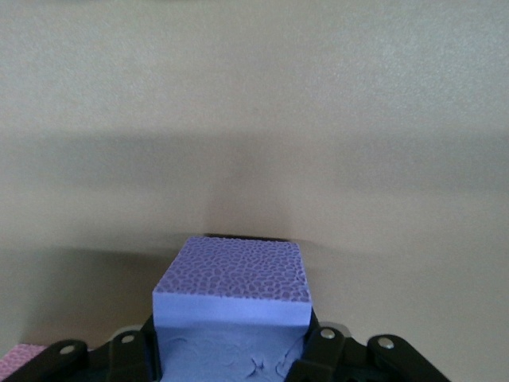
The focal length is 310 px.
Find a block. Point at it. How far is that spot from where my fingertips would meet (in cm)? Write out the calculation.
Where the fingertips would meet: pixel (236, 304), depth ≈ 16.4 cm
Block: pixel (232, 298), depth ≈ 11.3 cm
Ahead = object depth - fingertip depth = 11.3 - 16.4 = -5.1 cm
Right of the fingertips ≈ 0.2 cm
Down from the fingertips ≈ -2.1 cm
Straight-line distance = sqrt(ahead^2 + right^2 + down^2) = sqrt((-5.1)^2 + 0.2^2 + (-2.1)^2) = 5.5 cm
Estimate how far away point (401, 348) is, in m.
0.102
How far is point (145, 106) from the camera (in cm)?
16.4
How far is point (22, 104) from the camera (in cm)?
17.0
